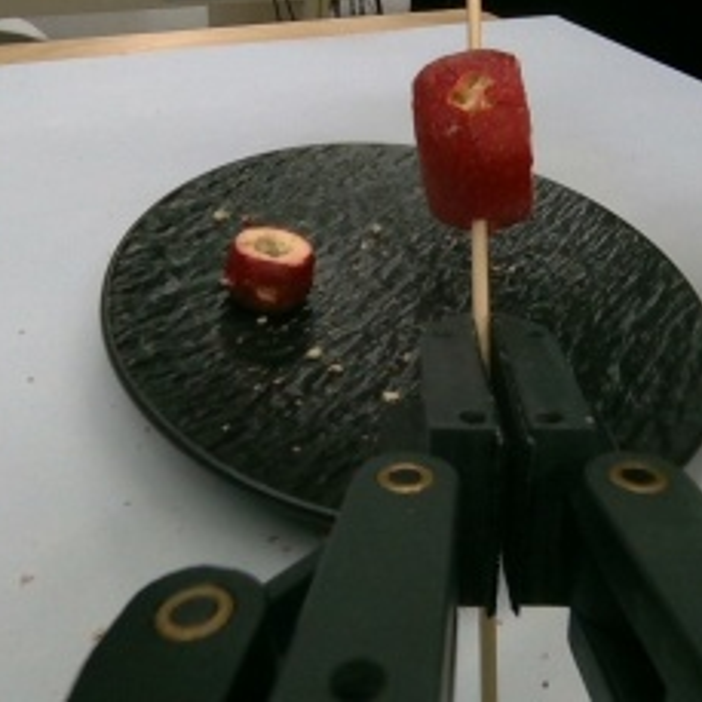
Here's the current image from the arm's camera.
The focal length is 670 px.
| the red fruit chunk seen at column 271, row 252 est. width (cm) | 2.8 |
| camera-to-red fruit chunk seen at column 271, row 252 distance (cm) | 22.7 |
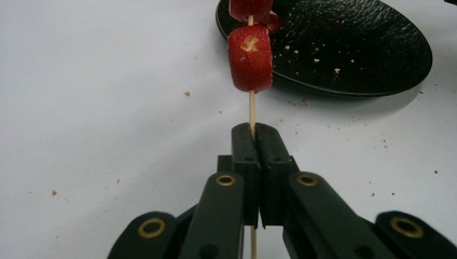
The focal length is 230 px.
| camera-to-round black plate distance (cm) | 22.9 |
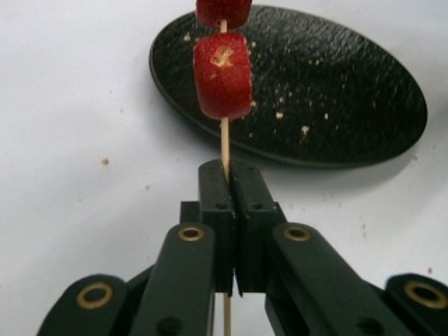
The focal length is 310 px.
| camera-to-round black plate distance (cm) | 21.9 |
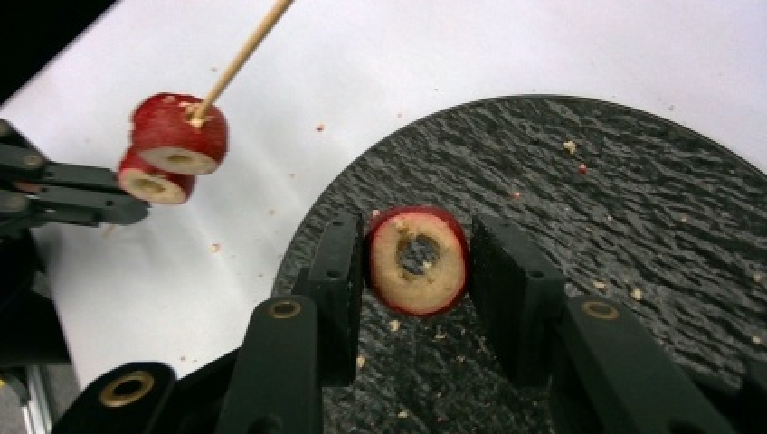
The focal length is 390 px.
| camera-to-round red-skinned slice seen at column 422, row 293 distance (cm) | 8.3 |
